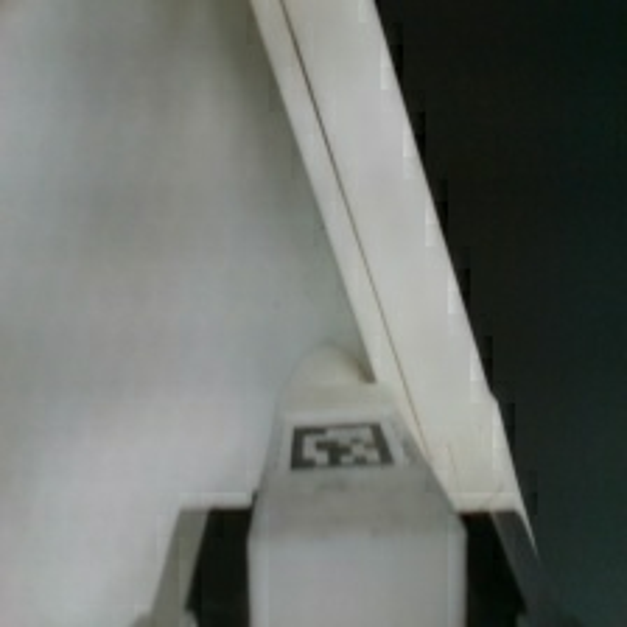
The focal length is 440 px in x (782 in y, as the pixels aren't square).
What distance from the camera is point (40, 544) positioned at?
0.522 feet

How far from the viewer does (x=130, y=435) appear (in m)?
0.155

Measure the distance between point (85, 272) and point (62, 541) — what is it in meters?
0.057

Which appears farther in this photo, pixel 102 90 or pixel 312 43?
pixel 102 90

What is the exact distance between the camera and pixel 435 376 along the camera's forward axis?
5.10 inches

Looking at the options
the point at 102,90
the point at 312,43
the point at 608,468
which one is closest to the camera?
the point at 312,43

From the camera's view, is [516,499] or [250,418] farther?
[250,418]

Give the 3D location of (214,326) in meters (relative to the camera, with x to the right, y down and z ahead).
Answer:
(-0.036, 0.003, 0.152)

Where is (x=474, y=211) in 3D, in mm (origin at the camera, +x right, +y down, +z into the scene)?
(54, -19, 152)

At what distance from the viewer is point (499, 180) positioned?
0.152 metres

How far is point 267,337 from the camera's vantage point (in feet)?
0.502

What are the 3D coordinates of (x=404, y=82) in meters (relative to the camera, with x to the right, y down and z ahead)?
(0.028, -0.042, 0.146)

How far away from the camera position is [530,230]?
15.4cm

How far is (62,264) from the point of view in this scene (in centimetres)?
14.7

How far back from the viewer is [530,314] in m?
0.158

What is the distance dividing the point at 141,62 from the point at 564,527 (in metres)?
0.176

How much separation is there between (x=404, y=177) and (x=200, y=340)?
7.6cm

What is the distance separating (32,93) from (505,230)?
0.517 feet

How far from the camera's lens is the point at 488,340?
157 mm

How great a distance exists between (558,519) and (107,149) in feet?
0.577

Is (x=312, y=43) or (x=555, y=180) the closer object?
(x=312, y=43)

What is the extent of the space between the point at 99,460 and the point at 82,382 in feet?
0.055

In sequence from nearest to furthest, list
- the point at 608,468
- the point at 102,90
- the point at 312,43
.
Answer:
the point at 312,43 < the point at 102,90 < the point at 608,468
